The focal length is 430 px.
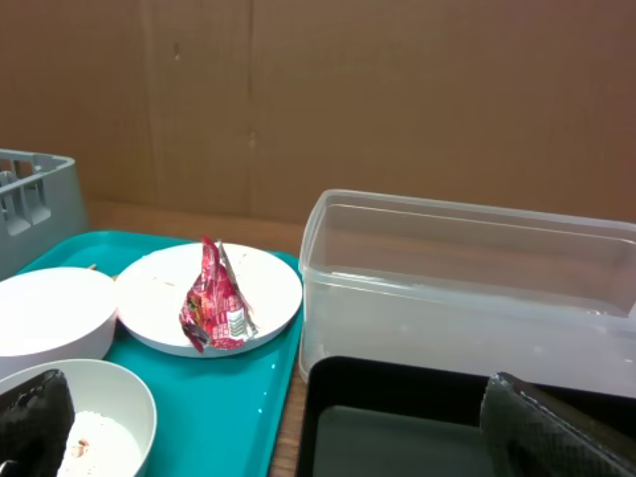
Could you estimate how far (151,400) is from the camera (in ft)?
0.848

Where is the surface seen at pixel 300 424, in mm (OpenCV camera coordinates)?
(-14, 134, 310)

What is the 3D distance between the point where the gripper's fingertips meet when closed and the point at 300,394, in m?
0.256

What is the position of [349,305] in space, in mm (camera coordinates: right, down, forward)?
(21, 46, 302)

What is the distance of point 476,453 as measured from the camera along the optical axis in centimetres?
30.2

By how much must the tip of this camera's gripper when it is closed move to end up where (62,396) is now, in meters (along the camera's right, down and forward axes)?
(-0.045, 0.000, -0.007)

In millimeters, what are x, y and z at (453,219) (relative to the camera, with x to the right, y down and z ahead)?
(137, -20, 455)

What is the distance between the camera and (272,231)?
0.606 meters

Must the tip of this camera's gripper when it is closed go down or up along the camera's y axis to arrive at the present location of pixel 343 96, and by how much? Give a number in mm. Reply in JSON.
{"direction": "up", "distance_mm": 215}

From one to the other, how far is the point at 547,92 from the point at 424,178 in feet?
0.549

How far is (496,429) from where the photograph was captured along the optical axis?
0.307 ft

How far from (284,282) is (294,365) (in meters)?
0.106

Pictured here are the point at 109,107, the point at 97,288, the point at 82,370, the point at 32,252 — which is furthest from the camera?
the point at 109,107

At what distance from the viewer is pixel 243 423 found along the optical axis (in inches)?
11.88

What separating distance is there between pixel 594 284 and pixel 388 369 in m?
0.291

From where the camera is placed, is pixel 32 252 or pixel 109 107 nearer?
pixel 32 252

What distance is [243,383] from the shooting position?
33.6 centimetres

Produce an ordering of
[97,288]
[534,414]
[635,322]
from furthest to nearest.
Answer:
1. [97,288]
2. [635,322]
3. [534,414]

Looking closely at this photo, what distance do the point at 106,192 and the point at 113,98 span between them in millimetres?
150

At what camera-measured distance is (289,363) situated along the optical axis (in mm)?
348

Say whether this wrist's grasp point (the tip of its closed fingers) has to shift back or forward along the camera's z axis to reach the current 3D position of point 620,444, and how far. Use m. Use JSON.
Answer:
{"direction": "back", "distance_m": 0.027}

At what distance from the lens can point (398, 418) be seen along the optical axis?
0.322 meters

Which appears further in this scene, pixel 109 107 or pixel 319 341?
pixel 109 107

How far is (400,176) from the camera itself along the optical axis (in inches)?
23.28

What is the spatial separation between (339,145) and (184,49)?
23.8 centimetres

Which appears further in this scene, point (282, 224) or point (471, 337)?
point (282, 224)

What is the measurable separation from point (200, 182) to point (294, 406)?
1.305 ft
